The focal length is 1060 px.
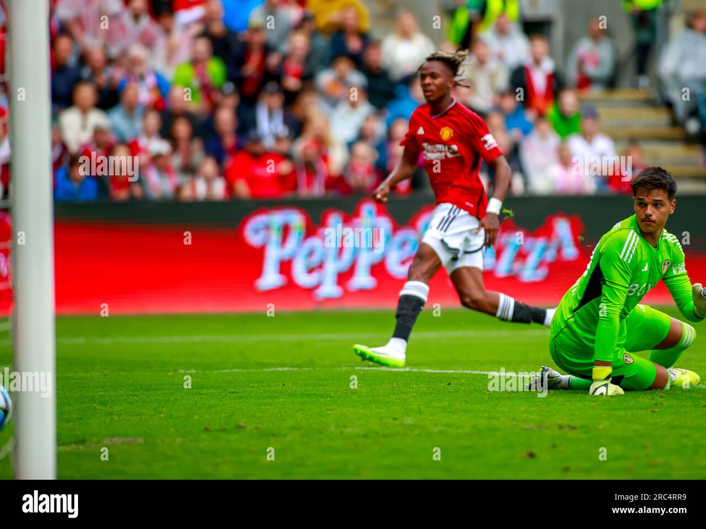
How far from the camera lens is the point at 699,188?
17.8 metres

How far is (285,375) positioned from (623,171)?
31.4 feet

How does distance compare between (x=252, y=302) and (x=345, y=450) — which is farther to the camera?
(x=252, y=302)

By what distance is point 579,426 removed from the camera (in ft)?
19.1

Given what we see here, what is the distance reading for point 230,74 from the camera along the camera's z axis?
54.5 feet

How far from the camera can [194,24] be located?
17.2m

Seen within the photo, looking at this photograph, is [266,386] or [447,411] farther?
[266,386]

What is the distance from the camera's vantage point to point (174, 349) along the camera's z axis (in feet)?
34.9

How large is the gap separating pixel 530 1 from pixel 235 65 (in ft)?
21.3

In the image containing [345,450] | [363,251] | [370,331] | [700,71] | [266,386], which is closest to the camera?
[345,450]

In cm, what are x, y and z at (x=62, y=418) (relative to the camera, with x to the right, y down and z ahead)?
(-180, 95, 658)

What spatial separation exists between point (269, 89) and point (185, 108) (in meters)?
1.36

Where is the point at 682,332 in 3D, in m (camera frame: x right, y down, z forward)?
(2.13, 0.44, 6.86)

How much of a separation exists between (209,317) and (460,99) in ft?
17.7

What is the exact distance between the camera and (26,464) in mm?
4588

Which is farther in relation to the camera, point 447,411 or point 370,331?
point 370,331

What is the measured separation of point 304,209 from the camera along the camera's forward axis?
14.2 meters

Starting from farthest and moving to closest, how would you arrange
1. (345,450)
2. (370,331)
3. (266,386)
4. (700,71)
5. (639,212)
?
1. (700,71)
2. (370,331)
3. (266,386)
4. (639,212)
5. (345,450)

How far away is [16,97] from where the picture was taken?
15.0 ft

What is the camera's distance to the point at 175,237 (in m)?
14.2

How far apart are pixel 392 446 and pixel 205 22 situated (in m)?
12.7

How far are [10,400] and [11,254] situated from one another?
142 centimetres

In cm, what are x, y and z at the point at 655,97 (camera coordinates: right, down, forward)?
(555, -307, 1945)
